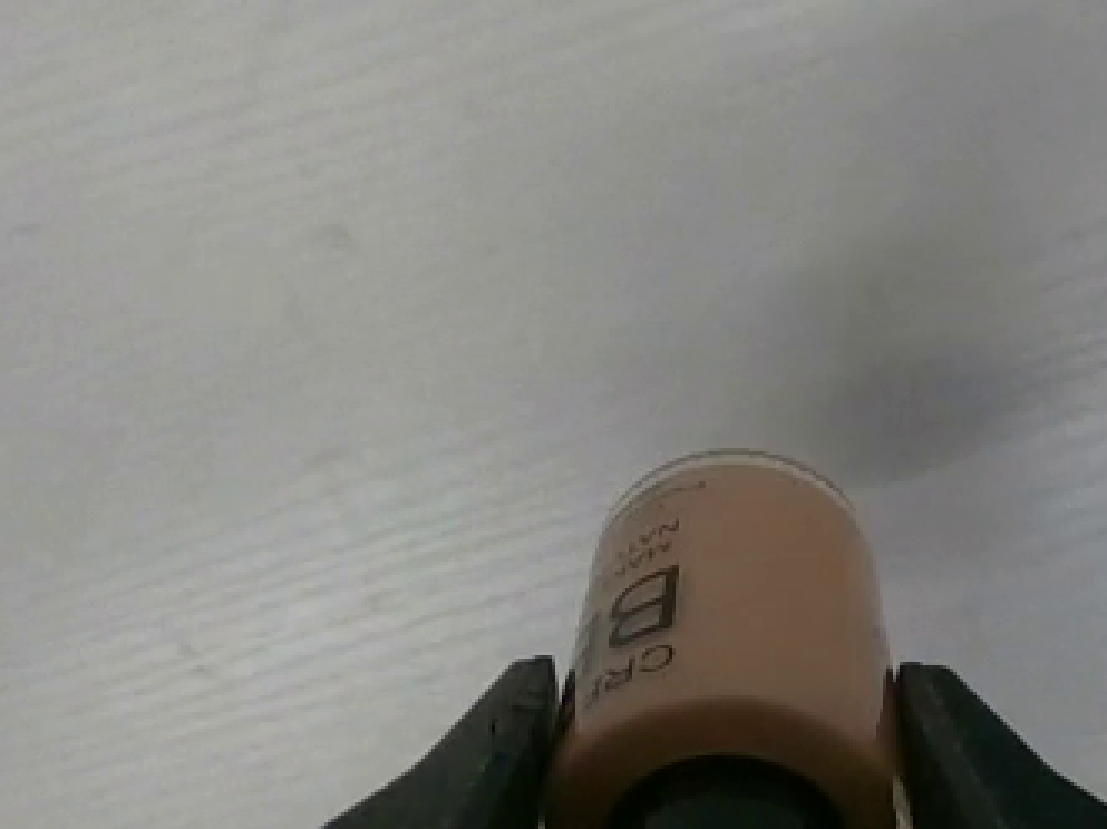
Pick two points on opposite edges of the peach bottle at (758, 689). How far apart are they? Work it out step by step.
Physical span ≈ 3.0 cm
Endpoints: (573, 683), (887, 694)
Span in pixels = √((887 − 573)² + (694 − 683)²) = 314 px
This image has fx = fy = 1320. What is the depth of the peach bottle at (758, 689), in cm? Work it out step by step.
Distance = focal length × physical span ÷ span in pixels = 1320 × 3.0 ÷ 314 = 12.6 cm
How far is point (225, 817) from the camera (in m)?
0.243
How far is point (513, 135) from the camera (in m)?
0.193
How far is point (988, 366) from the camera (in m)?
0.195
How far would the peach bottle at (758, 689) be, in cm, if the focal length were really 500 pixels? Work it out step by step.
Distance = focal length × physical span ÷ span in pixels = 500 × 3.0 ÷ 314 = 4.8 cm
